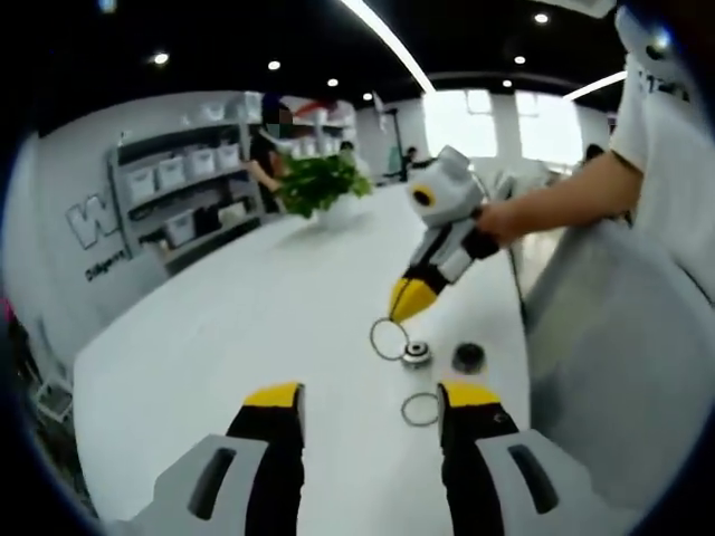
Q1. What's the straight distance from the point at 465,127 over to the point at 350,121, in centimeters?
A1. It comes to 241 cm.

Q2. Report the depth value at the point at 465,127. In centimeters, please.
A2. Approximately 399 cm.

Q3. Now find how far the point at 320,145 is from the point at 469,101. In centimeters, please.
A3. The distance is about 338 cm.

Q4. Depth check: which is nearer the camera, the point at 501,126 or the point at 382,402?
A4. Going with the point at 382,402.

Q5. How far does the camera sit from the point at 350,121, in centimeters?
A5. It's roughly 399 cm from the lens.

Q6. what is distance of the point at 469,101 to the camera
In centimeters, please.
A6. The point at 469,101 sits about 365 cm away.

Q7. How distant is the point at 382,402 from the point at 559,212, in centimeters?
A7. About 33 cm apart.

